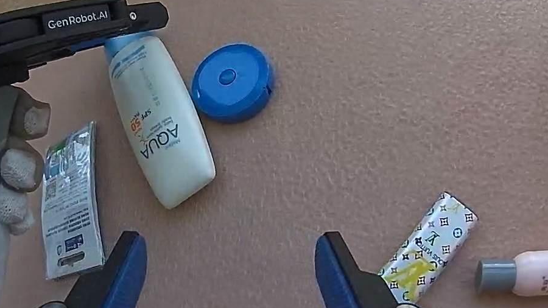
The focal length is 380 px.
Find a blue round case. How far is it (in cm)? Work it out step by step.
Location: (232, 83)
Edge pixels: (195, 103), (270, 65)
Size in the image = sqrt((270 - 195)**2 + (103 - 65)**2) = 84 px
Physical size ~ 4.9 cm
Distance = focal length * physical size / size in the image = 380 * 4.9 / 84 = 22.2 cm
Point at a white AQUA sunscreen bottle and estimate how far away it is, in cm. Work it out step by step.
Location: (161, 122)
Edge pixels: (125, 131), (194, 104)
Size in the image = sqrt((194 - 125)**2 + (131 - 104)**2) = 74 px
Physical size ~ 4.4 cm
Distance = focal length * physical size / size in the image = 380 * 4.4 / 74 = 22.6 cm
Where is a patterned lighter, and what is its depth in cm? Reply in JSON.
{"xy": [432, 247], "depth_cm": 14.1}
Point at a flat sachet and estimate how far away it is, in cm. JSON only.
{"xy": [72, 201], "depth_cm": 23.8}
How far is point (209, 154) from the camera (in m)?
0.206
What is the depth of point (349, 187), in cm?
17.8
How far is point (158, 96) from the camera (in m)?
0.218
